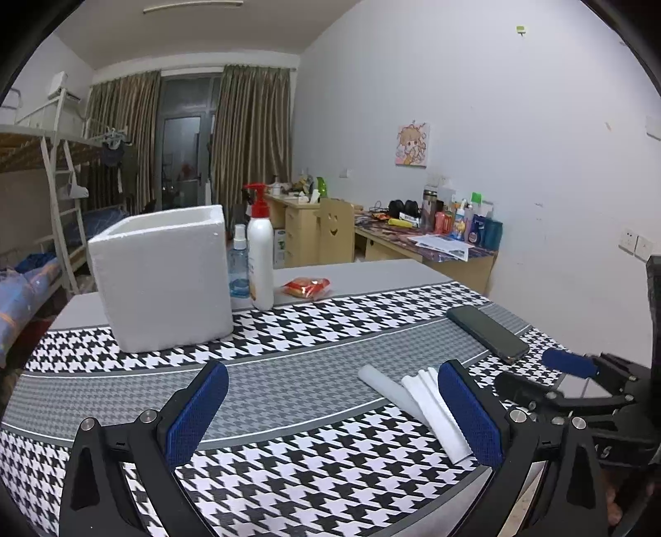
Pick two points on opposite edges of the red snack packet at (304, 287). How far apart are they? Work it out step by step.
Physical size ≈ 7.9 cm
Edges: (283, 286), (326, 289)
Size in the image = √((326 - 283)² + (289 - 286)²) = 43 px
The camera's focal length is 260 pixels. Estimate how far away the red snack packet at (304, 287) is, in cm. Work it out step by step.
Depth = focal length · physical size / size in the image = 260 · 7.9 / 43 = 47.8 cm
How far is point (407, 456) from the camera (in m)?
0.187
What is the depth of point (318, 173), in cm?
275.9
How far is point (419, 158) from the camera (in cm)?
141.5
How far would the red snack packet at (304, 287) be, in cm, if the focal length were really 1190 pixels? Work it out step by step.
Depth = focal length · physical size / size in the image = 1190 · 7.9 / 43 = 218.6 cm
